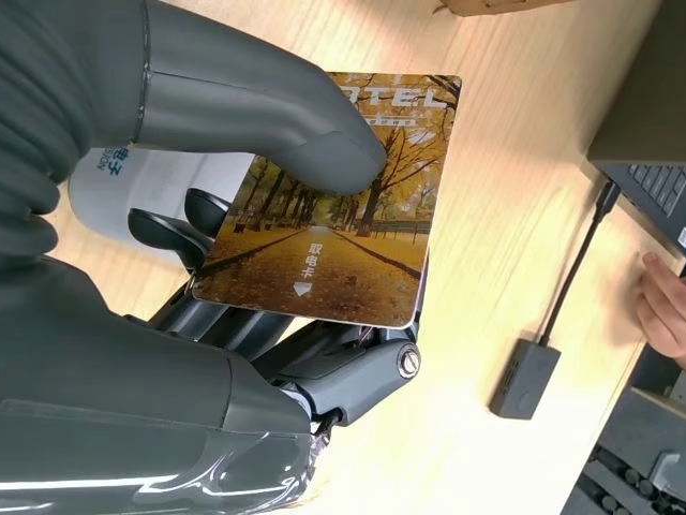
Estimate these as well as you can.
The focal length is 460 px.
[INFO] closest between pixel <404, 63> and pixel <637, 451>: Pixel <404, 63>.
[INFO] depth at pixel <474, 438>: 39 cm.
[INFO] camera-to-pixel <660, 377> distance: 248 cm.
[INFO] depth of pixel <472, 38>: 27 cm.
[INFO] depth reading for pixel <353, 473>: 33 cm.
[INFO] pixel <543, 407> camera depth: 43 cm.
